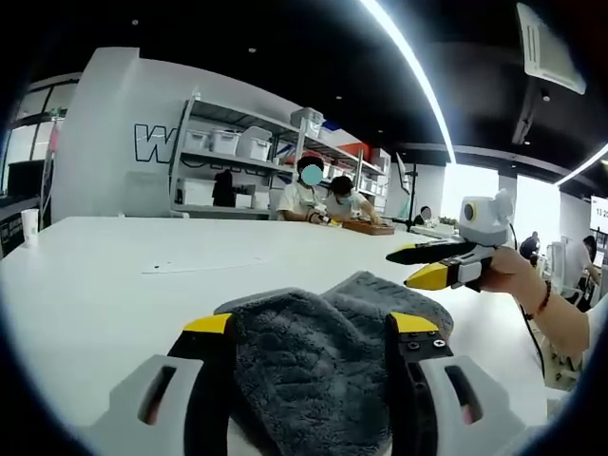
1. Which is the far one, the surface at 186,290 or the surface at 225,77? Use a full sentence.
In terms of distance to the camera, between the surface at 186,290 and the surface at 225,77 the larger belongs to the surface at 225,77.
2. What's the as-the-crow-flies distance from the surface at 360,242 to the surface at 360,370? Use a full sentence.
Between the surface at 360,242 and the surface at 360,370, the distance is 78.9 cm.
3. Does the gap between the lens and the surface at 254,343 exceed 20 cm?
no
